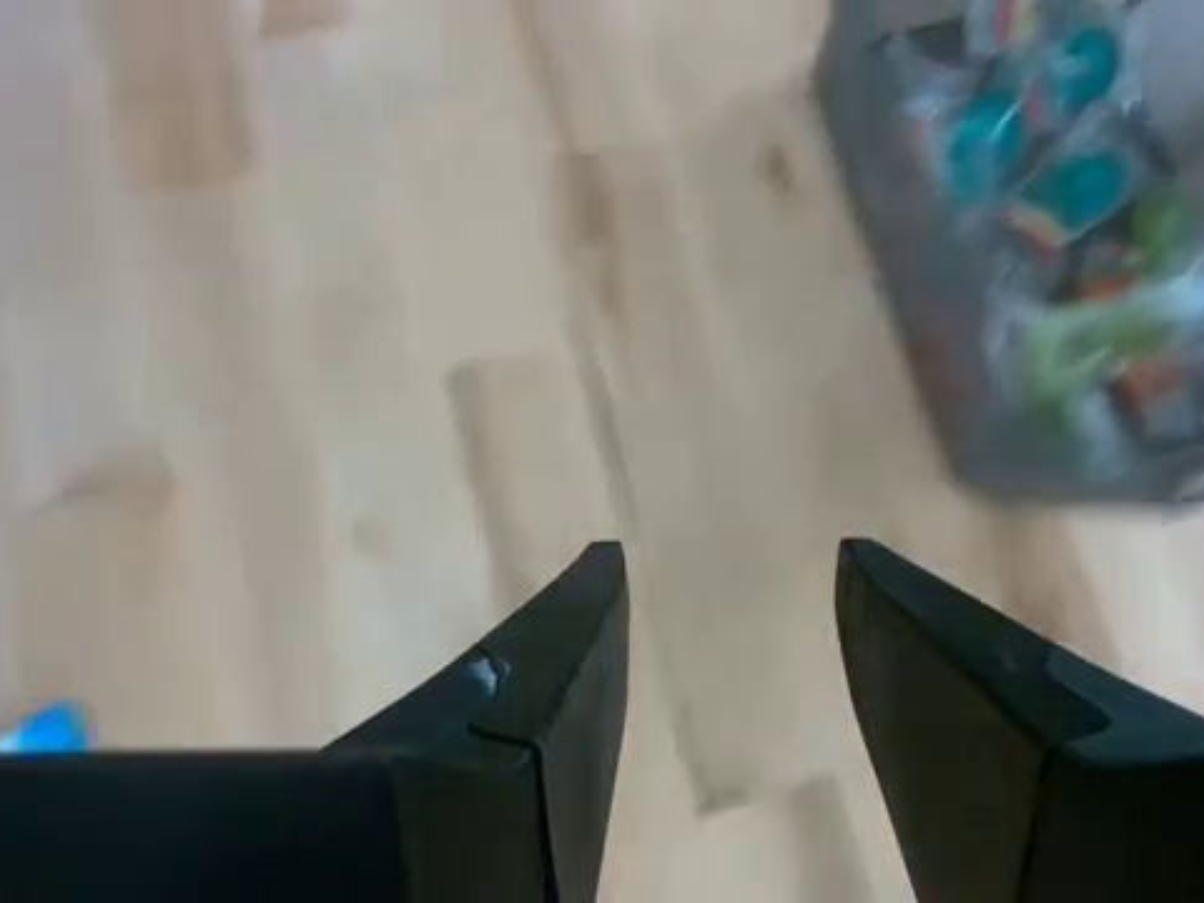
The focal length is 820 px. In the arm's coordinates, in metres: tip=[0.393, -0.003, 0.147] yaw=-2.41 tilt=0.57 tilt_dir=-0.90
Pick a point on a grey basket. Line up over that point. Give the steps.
Grey basket: pixel (1082, 239)
Where the gripper would land: (689, 607)
Offset right in the picture ≈ 0.125 m
Offset up in the picture ≈ 0.117 m
Picture right, in the arm's axes = (cos(yaw), sin(yaw)) = (cos(-2.41), sin(-2.41)) = (-0.744, -0.668)
Picture up, in the arm's axes = (-sin(yaw), cos(yaw)) = (0.668, -0.744)
Move = offset right × picture right + offset up × picture up = 0.125 × (-0.744, -0.668) + 0.117 × (0.668, -0.744) = (-0.015, -0.171) m
Goal = tip + move = (0.393, -0.003) + (-0.015, -0.171) = (0.378, -0.174) m
Distance to move = √((-0.015)² + (-0.171)²) = 0.172 m
Lined up to begin with (within 0.02 m)? 0.172 ≥ 0.02, so no
